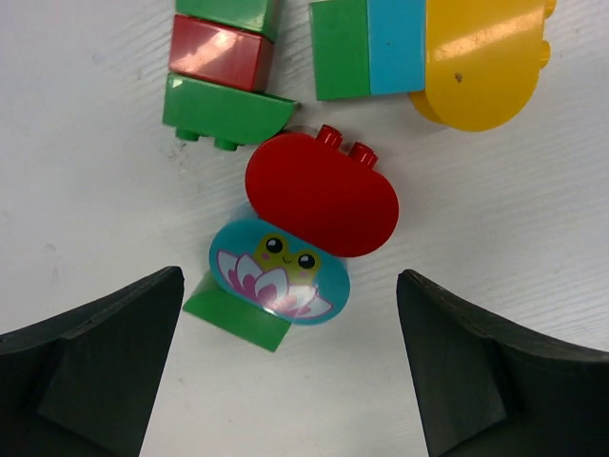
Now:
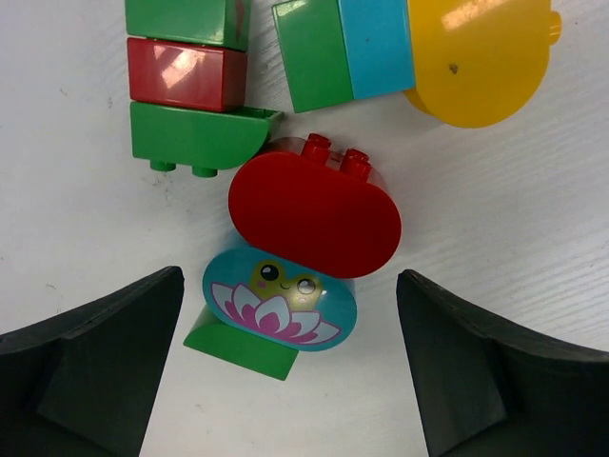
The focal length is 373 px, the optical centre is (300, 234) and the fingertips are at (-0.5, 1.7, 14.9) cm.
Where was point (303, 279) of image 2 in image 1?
[305, 254]
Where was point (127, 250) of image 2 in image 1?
[134, 218]
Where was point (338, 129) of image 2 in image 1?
[348, 123]
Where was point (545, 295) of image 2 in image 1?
[515, 296]
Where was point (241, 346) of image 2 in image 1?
[236, 314]
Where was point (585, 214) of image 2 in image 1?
[555, 224]
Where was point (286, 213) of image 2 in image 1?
[297, 191]
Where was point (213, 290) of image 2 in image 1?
[219, 258]
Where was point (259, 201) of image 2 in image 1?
[273, 177]
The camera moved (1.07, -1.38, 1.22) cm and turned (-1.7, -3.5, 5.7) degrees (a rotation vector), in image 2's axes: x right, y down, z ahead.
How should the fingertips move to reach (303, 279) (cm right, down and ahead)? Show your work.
Match in image 1: (305, 254)
Lens distortion: small
With the camera's turn undone = (305, 254) rotated by (1.7, 3.5, -5.7) degrees = (329, 241)
Shift in y = 241 - 279 = -38 px
Pixels from centre = 241 - 234 = 7 px
Depth = (focal length · move down - pixels from centre · move ahead) / shift = (373 · (-1.38) - 7 · 1.22) / (-38) = (-514.74 - 8.54) / (-38) = -523.28 / (-38) = 13.8 cm
Right of the camera = (x - centre x) · depth / focal length = (303 - 300) · 13.8 / 373 = 0.1 cm
Down from the camera = (y - centre y) · depth / focal length = (279 - 234) · 13.8 / 373 = 1.7 cm
Offset = (right, down, depth) - fingertips = (0.1, 1.7, 13.8) - (-0.5, 1.7, 14.9) = (0.6, 0.0, -1.1) cm
Would the fingertips close on that exact spot? yes
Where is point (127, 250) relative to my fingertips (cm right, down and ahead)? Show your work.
Match in image 1: (134, 218)
Lens distortion: small
With the camera's turn undone = (134, 218) rotated by (1.7, 3.5, -5.7) degrees = (159, 223)
Shift in x = 159 - 127 = 32 px
Pixels from centre = 159 - 300 = -141 px
Depth = (focal length · move right - pixels from centre · move ahead) / shift = (373 · 1.07 - (-141) · 1.22) / 32 = (399.11 - (-172.02)) / 32 = 571.13 / 32 = 17.8 cm
Right of the camera = (x - centre x) · depth / focal length = (127 - 300) · 17.8 / 373 = -8.3 cm
Down from the camera = (y - centre y) · depth / focal length = (250 - 234) · 17.8 / 373 = 0.8 cm
Offset = (right, down, depth) - fingertips = (-8.3, 0.8, 17.8) - (-0.5, 1.7, 14.9) = (-7.8, -0.9, 2.9) cm
Would the fingertips close on that exact spot? no
